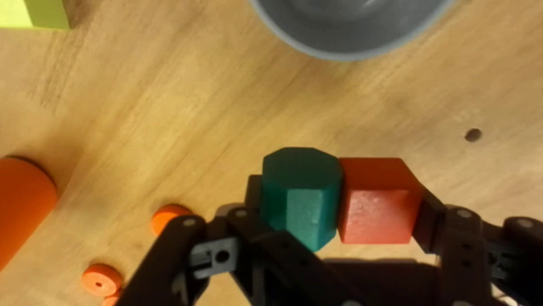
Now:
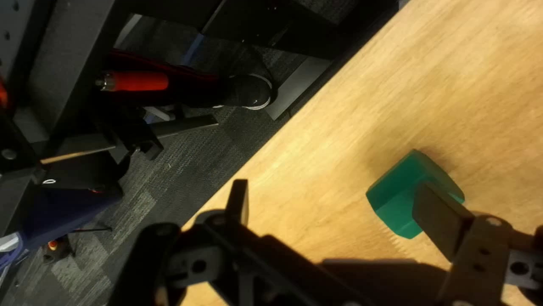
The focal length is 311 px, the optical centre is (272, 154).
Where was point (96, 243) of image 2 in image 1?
out of view
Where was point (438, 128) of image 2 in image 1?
out of view
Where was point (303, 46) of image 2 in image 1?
out of view
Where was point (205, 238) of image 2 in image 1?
on the gripper
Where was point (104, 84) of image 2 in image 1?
out of view
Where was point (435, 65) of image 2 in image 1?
out of view
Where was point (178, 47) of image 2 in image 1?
out of view
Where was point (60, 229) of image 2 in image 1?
out of view
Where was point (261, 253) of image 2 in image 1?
on the gripper
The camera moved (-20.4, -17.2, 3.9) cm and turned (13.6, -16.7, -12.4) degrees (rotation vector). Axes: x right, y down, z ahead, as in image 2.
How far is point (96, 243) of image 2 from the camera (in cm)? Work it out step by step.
Match in image 1: out of view, so can't triangulate
Depth by eye ≈ 173.0 cm
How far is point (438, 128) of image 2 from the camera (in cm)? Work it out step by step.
Match in image 1: out of view, so can't triangulate
Depth by eye ≈ 18.9 cm
